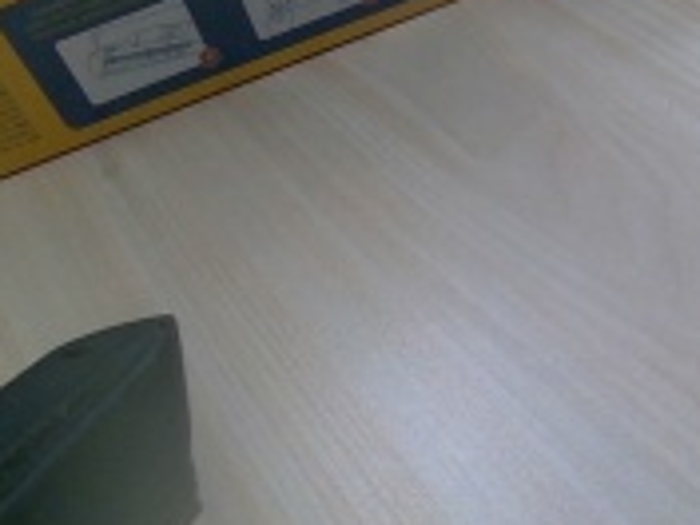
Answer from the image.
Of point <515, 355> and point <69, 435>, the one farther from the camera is point <515, 355>.
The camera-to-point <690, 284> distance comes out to 189 mm.
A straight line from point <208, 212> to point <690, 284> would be 132 mm long.
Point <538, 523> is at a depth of 165 mm.
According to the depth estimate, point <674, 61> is 238 mm from the camera.
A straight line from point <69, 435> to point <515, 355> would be 131 mm long.
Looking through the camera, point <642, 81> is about 236 mm away.
